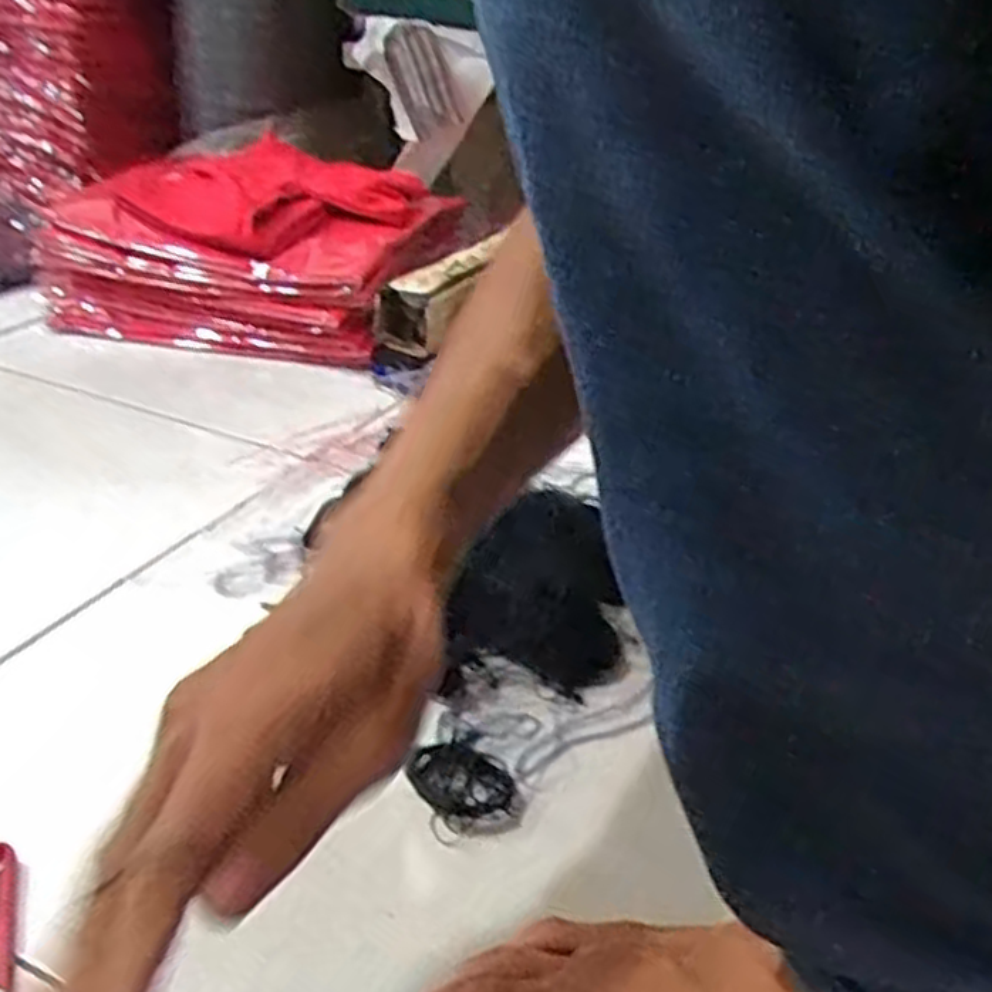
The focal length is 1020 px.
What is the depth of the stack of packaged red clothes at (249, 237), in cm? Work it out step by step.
Endpoints: (47, 210), (437, 255)
Physical size ≈ 39.4 cm
Size in pixels = √((437 - 47)² + (255 - 210)²) = 393 px
Depth = focal length · physical size / size in pixels = 1020 · 39.4 / 393 = 102.3 cm
